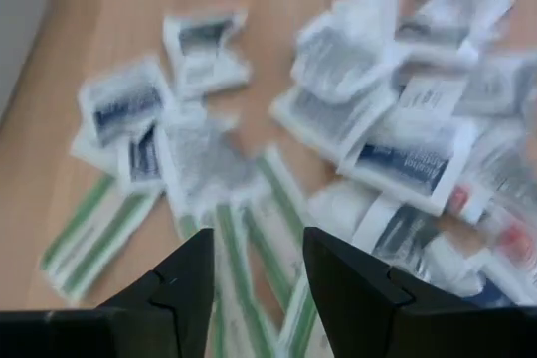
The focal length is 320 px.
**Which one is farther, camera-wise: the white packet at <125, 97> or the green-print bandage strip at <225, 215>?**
the white packet

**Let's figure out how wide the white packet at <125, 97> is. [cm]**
about 4.9 centimeters

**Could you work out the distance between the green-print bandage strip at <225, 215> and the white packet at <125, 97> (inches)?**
about 3.4 inches

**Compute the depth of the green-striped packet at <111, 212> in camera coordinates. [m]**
about 0.158 meters

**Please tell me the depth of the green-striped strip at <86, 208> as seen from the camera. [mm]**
about 160 millimeters

